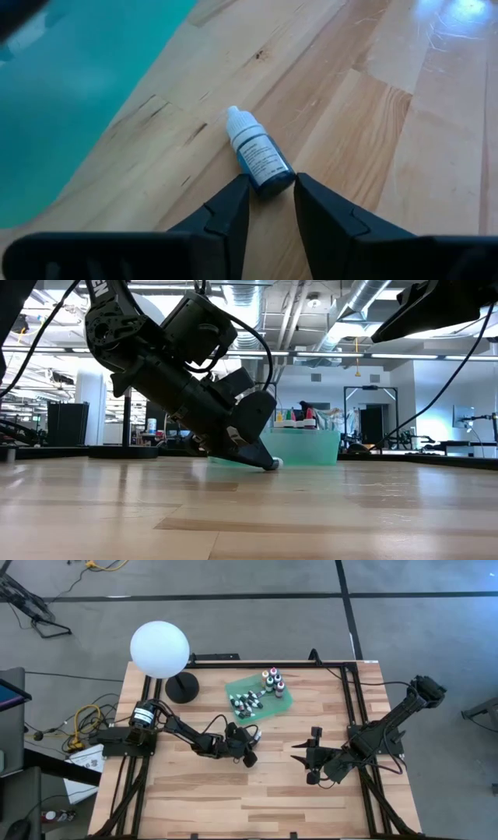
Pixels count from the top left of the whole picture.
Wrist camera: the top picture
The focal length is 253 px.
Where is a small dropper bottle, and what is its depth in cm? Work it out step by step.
Position in the image: (259, 154)
Edge pixels: (238, 161), (271, 139)
Apparent size = sqrt((271 - 238)^2 + (161 - 139)^2) = 40 px
Physical size: about 1.8 cm
Depth = focal length * physical size / apparent size = 253 * 1.8 / 40 = 11.4 cm
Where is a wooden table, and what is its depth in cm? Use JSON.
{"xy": [373, 116], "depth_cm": 15.1}
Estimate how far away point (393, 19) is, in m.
0.224
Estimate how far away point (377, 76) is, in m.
0.174
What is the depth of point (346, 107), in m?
0.153
